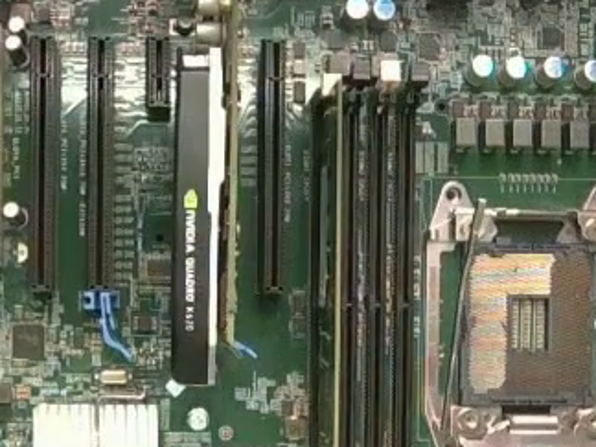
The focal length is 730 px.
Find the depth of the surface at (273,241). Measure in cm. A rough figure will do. 26 centimeters
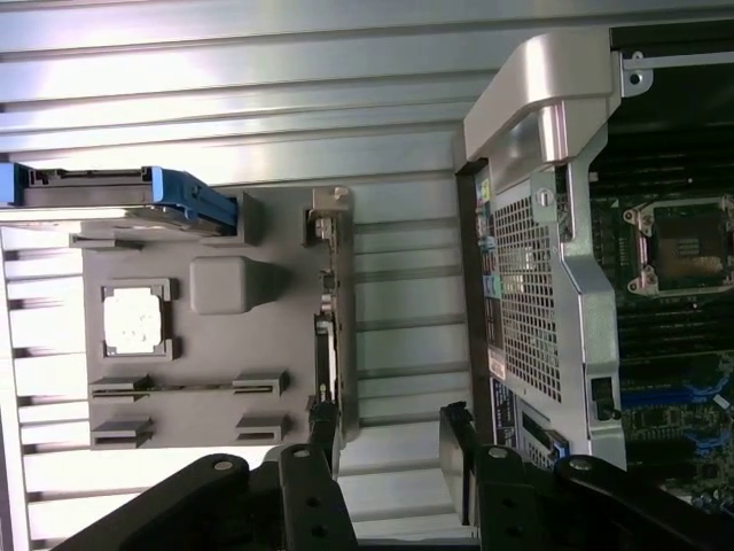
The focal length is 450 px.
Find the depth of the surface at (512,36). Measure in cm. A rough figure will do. 37 centimeters
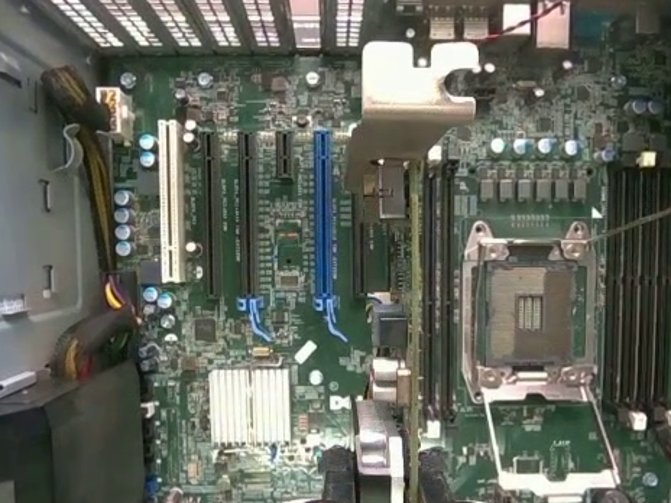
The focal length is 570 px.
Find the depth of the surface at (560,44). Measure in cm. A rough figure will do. 29 centimeters
